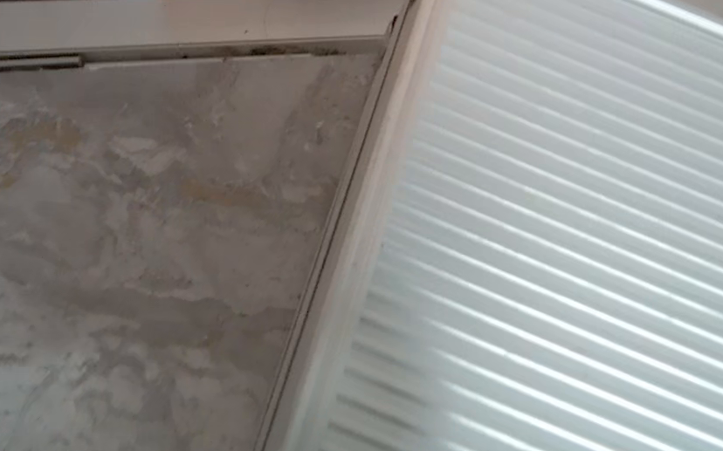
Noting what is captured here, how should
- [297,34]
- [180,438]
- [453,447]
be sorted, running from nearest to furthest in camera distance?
[453,447] < [180,438] < [297,34]

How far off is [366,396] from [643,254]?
72mm

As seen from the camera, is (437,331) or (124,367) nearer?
(437,331)

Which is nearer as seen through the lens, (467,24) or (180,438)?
(467,24)

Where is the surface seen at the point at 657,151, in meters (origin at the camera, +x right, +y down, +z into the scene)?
(0.070, -0.018, 0.150)

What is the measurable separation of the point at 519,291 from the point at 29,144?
0.492 feet

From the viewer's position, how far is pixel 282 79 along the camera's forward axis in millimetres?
198

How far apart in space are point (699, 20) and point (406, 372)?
120 mm

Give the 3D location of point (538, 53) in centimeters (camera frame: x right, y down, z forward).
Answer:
(4.3, -4.1, 14.9)

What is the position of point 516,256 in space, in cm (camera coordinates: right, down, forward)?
(3.3, 0.6, 13.4)

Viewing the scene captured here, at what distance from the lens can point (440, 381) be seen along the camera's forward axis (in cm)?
12.3

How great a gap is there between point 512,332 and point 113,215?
12.0 cm

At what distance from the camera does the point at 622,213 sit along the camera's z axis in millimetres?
144

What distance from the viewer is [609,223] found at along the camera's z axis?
14.2 cm

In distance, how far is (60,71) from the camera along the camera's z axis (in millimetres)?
182

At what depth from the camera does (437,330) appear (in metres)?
0.12

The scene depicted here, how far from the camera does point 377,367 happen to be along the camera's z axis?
120mm

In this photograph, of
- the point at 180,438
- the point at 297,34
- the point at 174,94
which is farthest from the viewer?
the point at 297,34

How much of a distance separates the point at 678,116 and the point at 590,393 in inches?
2.75

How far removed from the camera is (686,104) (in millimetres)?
156

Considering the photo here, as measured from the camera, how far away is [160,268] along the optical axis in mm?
176

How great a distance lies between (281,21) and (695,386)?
0.16 metres

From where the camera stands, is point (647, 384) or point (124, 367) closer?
point (647, 384)
